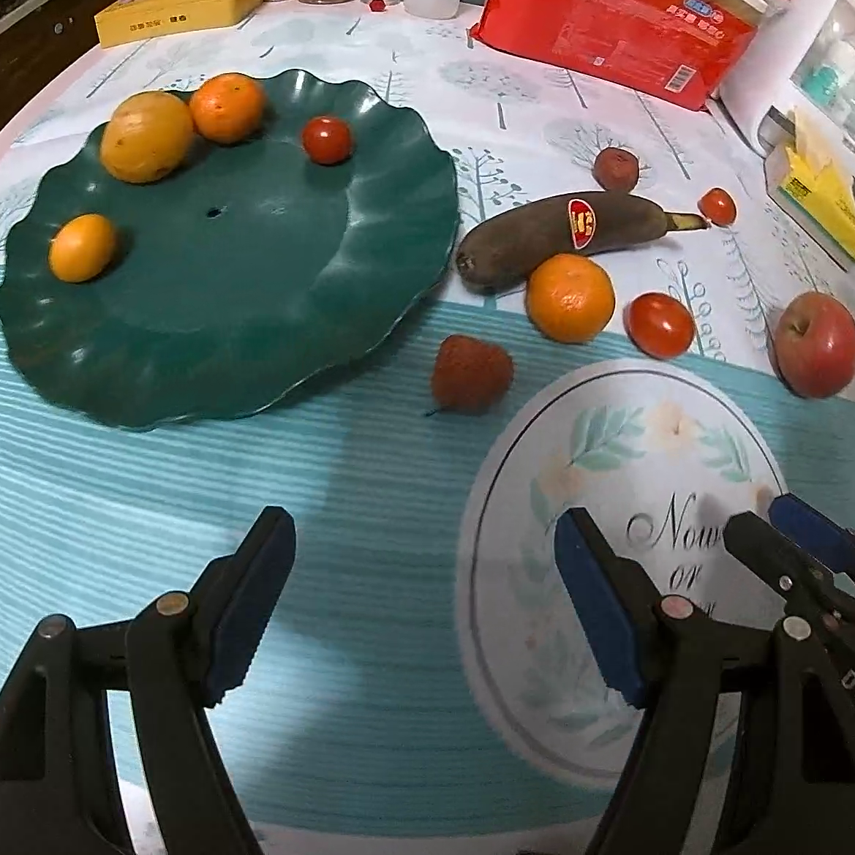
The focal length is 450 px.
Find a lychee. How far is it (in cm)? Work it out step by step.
Position in the image: (472, 374)
Edge pixels: (433, 368), (510, 388)
Span in the image = sqrt((510 - 433)**2 + (388 - 368)**2) = 80 px
Physical span ~ 2.9 cm
Depth = focal length * physical span / span in the image = 450 * 2.9 / 80 = 16.3 cm
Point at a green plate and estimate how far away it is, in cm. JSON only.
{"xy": [247, 314], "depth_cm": 17.9}
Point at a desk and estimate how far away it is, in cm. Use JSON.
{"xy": [57, 490], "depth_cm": 13.9}
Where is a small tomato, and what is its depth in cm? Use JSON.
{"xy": [328, 140], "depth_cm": 20.5}
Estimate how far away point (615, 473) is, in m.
0.180
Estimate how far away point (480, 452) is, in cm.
17.5
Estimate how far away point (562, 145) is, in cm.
27.3
